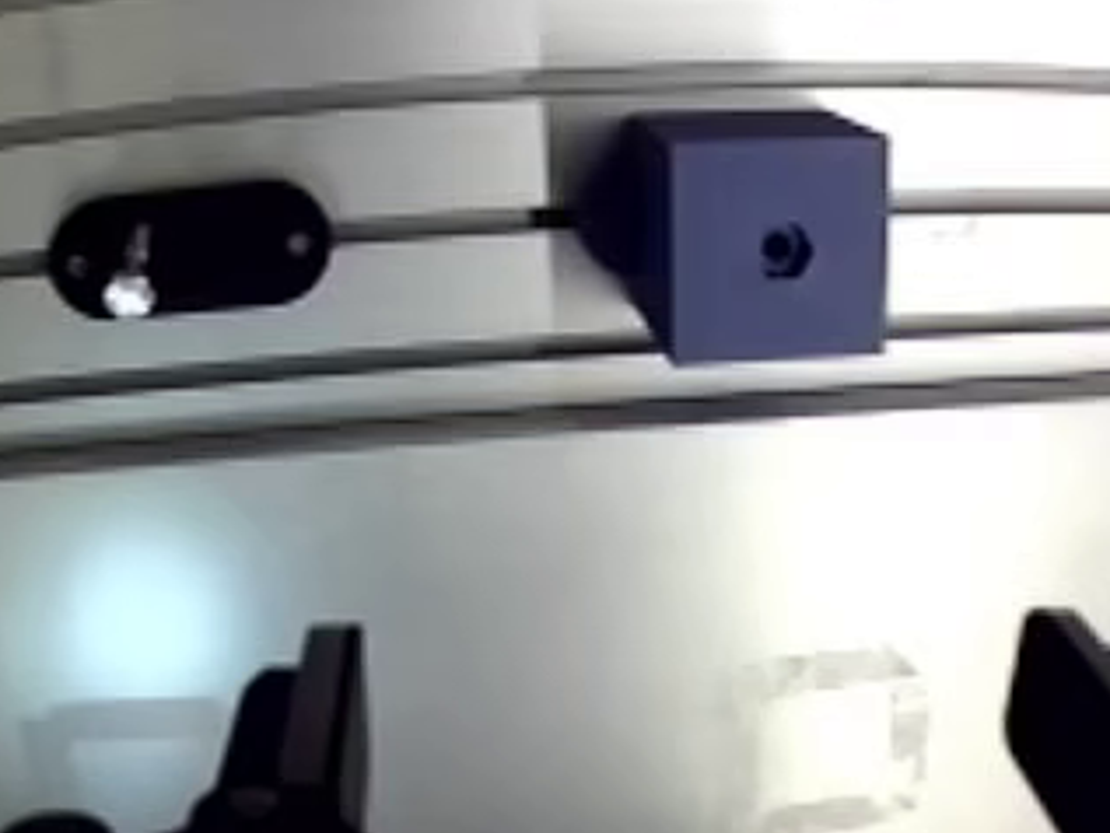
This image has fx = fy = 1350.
Q: From the camera, how far is the blue block at (751, 239)?
Options: 0.42m | 0.23m
A: 0.42m
Q: I'm curious how wide the black oval holder at (194, 250) is.
Options: 0.08m | 0.23m | 0.13m | 0.05m
A: 0.05m
Q: Along whichever side is longest, how long is the black oval holder at (194, 250)?
Options: 0.20m | 0.74m | 0.11m | 0.39m
A: 0.11m
Q: What's the depth to the aluminium table at (488, 631)?
Options: 0.54m | 0.28m
A: 0.54m
